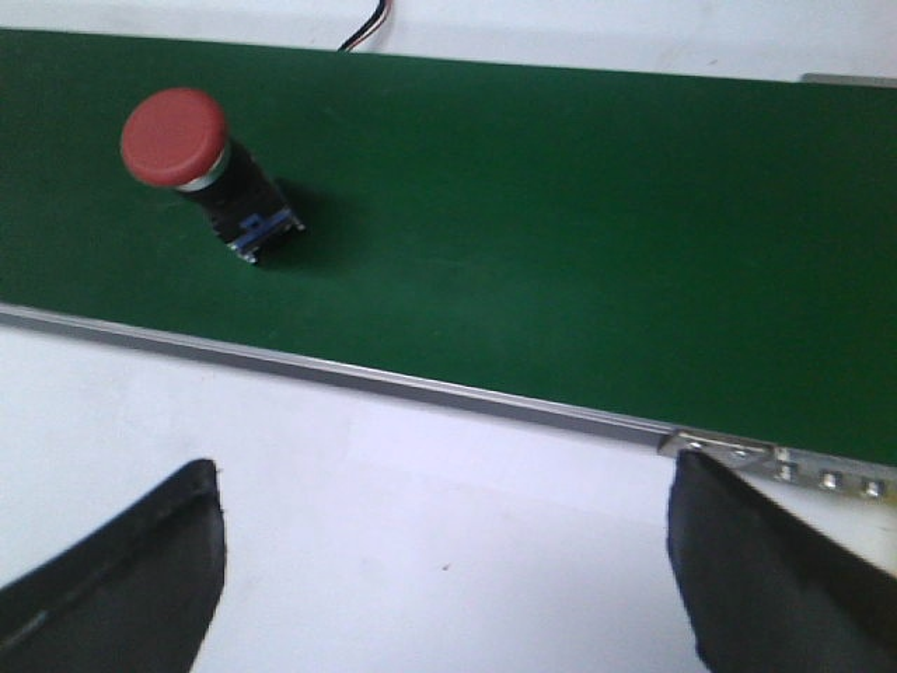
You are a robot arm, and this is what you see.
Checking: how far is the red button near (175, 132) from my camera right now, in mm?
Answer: approximately 231 millimeters
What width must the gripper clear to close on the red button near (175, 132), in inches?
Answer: approximately 1.4 inches
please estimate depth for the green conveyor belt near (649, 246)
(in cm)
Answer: approximately 27.4 centimeters
